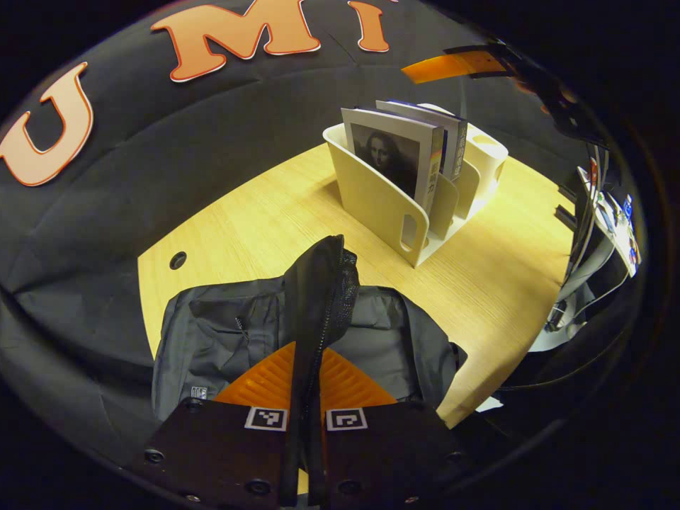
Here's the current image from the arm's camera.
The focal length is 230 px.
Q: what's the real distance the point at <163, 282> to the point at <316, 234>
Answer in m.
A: roughly 0.403 m
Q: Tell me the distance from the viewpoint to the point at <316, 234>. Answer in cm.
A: 44.5 cm, roughly.
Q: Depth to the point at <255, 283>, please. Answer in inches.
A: It's roughly 13.2 in from the lens.
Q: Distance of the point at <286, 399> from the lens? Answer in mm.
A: The point at <286, 399> sits about 76 mm away.
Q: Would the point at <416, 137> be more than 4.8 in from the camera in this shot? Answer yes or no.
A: Yes
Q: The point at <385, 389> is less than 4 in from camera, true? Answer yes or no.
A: No
